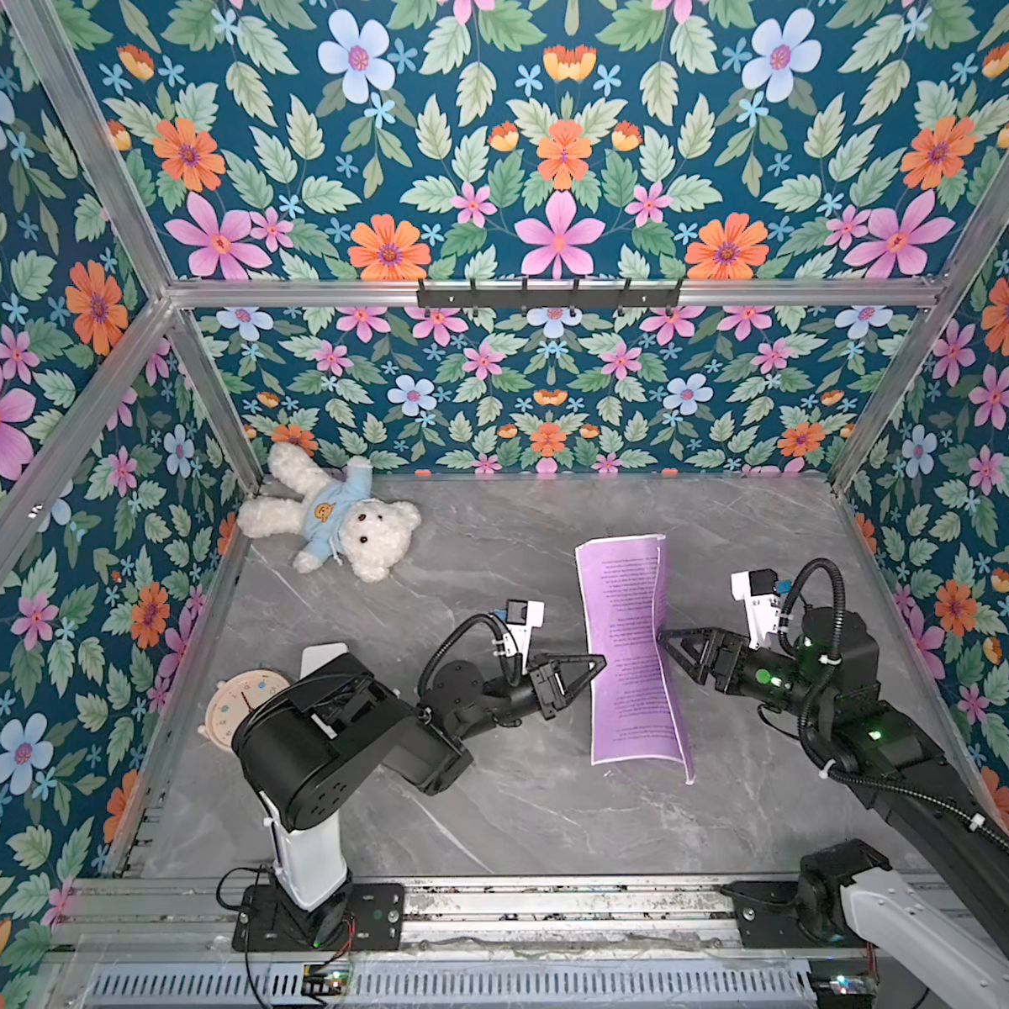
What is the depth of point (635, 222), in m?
0.88
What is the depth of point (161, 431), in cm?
97.5
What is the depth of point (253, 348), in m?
1.04
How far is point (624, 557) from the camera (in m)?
0.82
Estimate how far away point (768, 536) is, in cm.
113.8
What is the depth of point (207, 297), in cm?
93.9
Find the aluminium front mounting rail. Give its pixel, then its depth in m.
(125, 923), 0.763 m
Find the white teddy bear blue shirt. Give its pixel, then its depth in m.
(336, 515), 1.051 m
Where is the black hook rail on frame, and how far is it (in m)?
(473, 298), 0.930 m
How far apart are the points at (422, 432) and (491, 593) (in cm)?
34.9
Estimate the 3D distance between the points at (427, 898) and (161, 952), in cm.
31.8
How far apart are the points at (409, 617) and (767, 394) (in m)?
0.75
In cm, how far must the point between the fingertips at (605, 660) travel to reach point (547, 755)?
20.0
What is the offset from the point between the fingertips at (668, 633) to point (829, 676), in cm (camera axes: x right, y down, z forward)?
10.5, 1.0, -18.5
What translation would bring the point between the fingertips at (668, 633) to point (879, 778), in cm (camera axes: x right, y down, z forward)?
13.0, 9.0, -22.2
